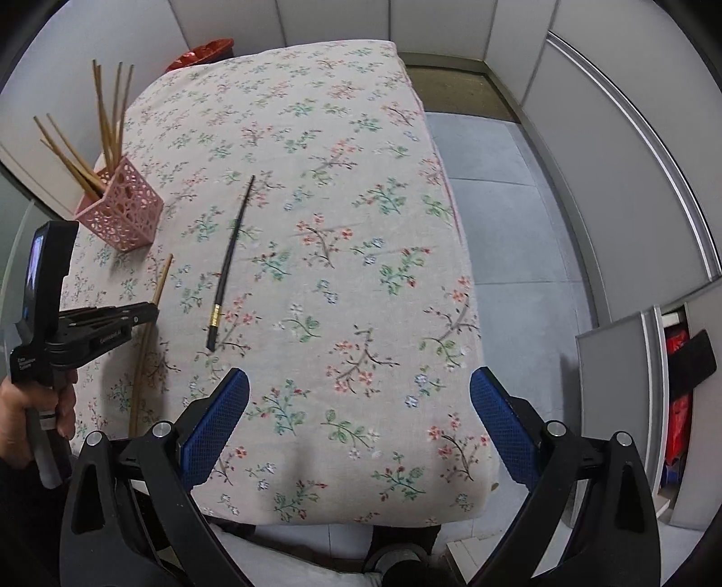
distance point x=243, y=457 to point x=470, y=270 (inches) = 10.0
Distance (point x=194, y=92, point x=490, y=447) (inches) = 28.6
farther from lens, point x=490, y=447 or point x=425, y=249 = point x=425, y=249
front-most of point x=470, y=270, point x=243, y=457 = point x=243, y=457
